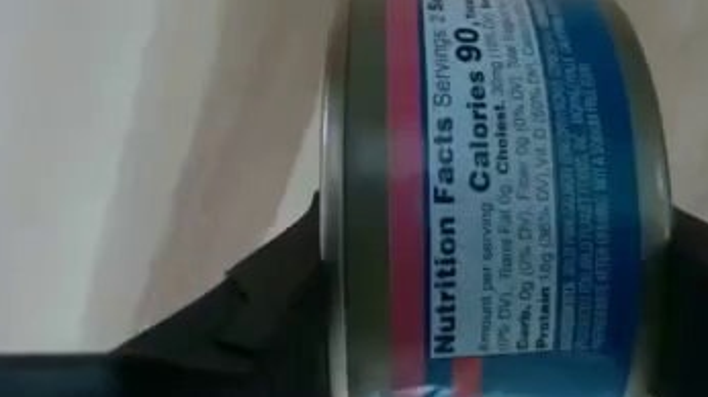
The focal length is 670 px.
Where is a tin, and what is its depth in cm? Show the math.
Pixel: (496, 199)
Opposite edges: (324, 219), (670, 219)
Apparent span = 670 - 324 = 346 px
Actual span ≈ 4.3 cm
Depth = focal length * actual span / apparent span = 670 * 4.3 / 346 = 8.3 cm
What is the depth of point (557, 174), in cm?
8.0
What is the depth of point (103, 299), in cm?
18.4
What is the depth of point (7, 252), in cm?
18.1
